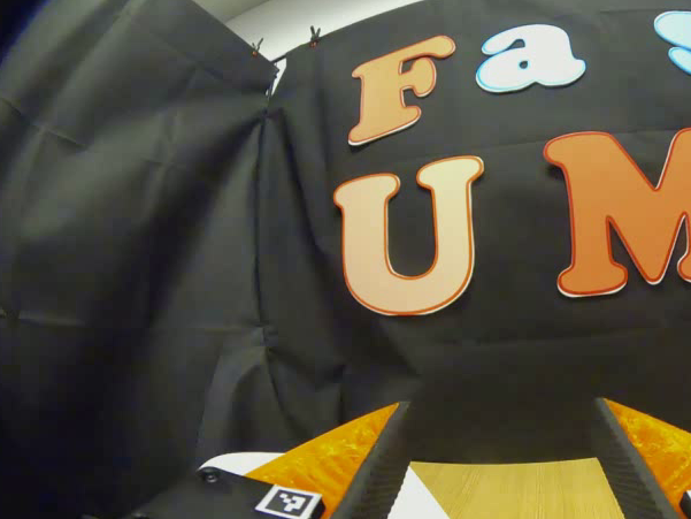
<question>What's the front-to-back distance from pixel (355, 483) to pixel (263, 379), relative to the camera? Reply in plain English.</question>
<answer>Around 771 mm, I think.</answer>
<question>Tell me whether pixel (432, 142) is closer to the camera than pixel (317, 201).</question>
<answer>yes</answer>
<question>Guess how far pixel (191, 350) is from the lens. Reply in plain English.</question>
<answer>The camera is 805 mm from pixel (191, 350).</answer>
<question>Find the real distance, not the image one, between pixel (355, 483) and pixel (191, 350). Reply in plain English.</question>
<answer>Somewhere around 822 mm.</answer>
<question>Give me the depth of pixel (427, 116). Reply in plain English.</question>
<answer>Looks like 760 mm.</answer>
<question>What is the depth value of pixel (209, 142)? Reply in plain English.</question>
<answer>1005 mm or so.</answer>
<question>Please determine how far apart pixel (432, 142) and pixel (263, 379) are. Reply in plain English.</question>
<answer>approx 735 mm</answer>
